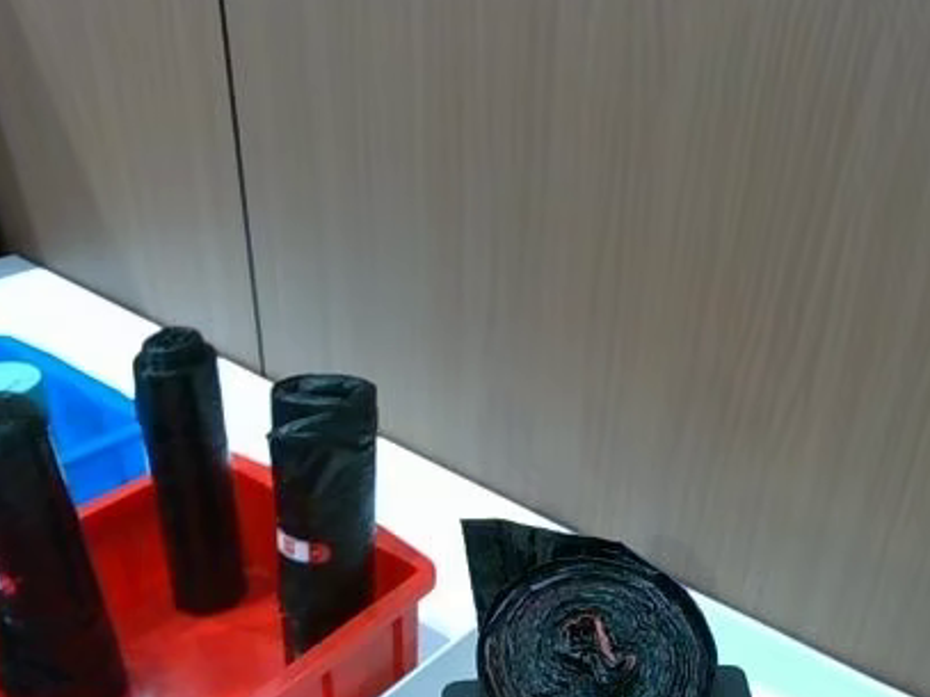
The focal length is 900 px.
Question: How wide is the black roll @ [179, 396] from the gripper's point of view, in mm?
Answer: Around 37mm across.

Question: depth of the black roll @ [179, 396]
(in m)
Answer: Roughly 0.43m.

